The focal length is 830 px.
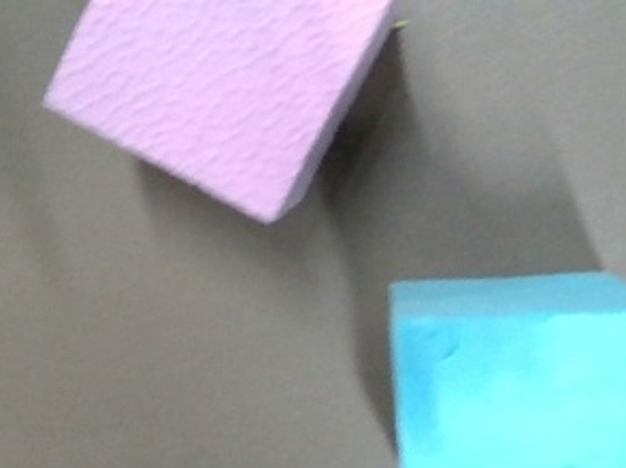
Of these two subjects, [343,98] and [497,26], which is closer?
[343,98]

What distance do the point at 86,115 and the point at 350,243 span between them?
90mm

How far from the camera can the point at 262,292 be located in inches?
9.76

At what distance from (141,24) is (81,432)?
137 millimetres

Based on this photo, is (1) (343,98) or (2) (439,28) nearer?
(1) (343,98)

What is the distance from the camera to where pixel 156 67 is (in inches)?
7.21

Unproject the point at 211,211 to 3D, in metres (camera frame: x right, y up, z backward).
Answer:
(-0.030, 0.007, -0.247)

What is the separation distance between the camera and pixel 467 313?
0.192 metres

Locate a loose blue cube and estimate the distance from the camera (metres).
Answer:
(535, 413), 0.184 metres

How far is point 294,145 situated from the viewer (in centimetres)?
18.2

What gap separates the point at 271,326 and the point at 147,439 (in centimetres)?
5.4

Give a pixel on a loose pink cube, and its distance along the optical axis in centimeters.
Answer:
(222, 35), 18.1 centimeters

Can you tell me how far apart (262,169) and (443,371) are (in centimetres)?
6.1

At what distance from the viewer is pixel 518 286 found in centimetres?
22.5

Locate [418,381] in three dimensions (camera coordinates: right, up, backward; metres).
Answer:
(0.024, -0.034, -0.186)

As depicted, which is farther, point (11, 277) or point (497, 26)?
point (11, 277)

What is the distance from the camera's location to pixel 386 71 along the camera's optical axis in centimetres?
23.9

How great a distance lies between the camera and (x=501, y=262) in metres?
0.240

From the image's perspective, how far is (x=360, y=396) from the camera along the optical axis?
0.248 meters
